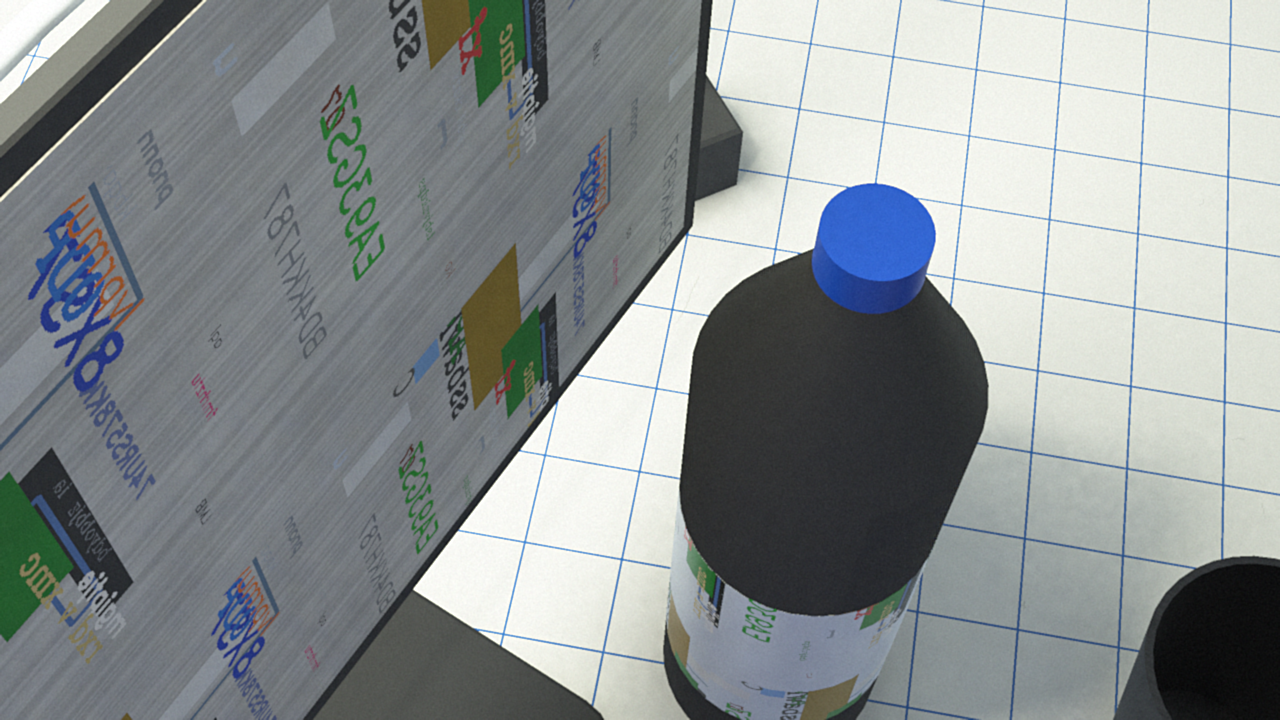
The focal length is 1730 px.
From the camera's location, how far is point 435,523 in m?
0.595

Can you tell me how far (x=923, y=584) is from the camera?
72.8cm

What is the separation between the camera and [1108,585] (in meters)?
0.730

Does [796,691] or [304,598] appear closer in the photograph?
[304,598]

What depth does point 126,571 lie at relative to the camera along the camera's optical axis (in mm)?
411

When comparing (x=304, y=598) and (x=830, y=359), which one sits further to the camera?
(x=304, y=598)

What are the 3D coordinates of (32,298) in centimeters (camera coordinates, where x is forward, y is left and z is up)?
(32.2, 11.3, 1.1)

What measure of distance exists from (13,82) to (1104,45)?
54.2 centimetres

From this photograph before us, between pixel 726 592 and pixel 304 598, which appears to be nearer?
pixel 304 598

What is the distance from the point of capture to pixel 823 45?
2.856ft

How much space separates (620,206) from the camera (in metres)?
0.597

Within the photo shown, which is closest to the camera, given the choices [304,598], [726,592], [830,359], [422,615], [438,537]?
[830,359]

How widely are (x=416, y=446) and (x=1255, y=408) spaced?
0.416 metres

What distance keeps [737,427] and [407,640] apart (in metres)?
0.262

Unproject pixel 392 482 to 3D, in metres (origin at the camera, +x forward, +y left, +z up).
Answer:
(0.538, 0.077, -0.038)

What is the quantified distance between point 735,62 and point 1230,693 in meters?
0.380

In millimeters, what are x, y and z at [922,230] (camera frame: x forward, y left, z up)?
(442, -72, 33)

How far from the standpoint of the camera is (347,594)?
0.553 metres

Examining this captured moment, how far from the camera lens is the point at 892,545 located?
0.515 m

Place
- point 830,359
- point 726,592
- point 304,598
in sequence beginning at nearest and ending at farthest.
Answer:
point 830,359
point 304,598
point 726,592

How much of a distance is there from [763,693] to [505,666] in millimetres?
121

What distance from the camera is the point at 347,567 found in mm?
541

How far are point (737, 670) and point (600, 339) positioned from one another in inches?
5.31
